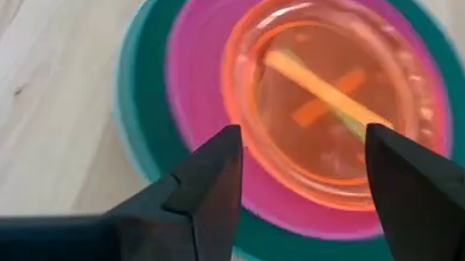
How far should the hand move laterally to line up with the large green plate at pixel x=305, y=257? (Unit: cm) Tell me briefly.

Probably 1.0 cm right.

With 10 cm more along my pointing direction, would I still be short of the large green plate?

No

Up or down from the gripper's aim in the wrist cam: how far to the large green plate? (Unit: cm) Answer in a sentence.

Nudge it 9.2 cm down.

